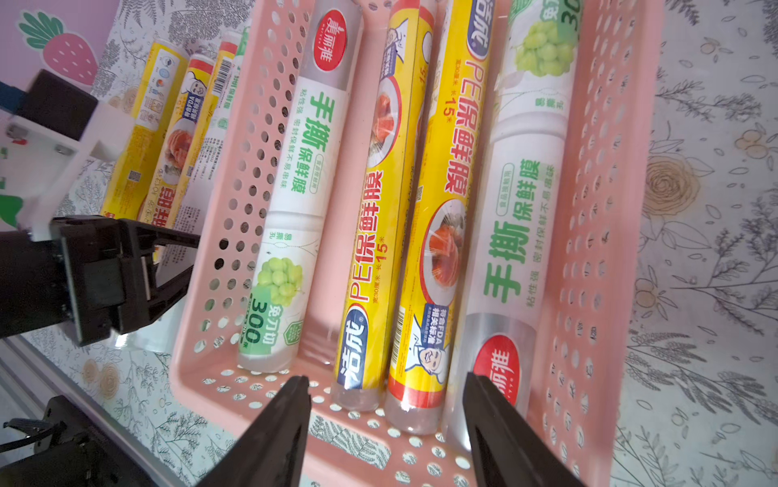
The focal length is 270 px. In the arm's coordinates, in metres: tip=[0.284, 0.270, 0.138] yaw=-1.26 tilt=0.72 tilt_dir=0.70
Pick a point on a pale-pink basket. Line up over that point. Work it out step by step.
Pale-pink basket: at (587, 303)
Going straight down, the gripper lands at: (429, 348)
Gap right in the picture: about 0.087 m
Gap up in the picture: about 0.029 m
Picture right, in the arm's axes = (cos(yaw), sin(yaw)) = (cos(-1.26), sin(-1.26)) = (0.306, -0.952)
Picture up, in the arm's axes = (-sin(yaw), cos(yaw)) = (0.952, 0.306)
Move = gap right * picture right + gap up * picture up = 0.087 * (0.306, -0.952) + 0.029 * (0.952, 0.306) = (0.054, -0.074) m
Target = tip + move = (0.284, 0.270) + (0.054, -0.074) = (0.338, 0.196) m
Length of the move = sqrt(0.054^2 + (-0.074)^2) = 0.092 m
Lined up already (within 0.02 m)? 0.092 >= 0.02, so no
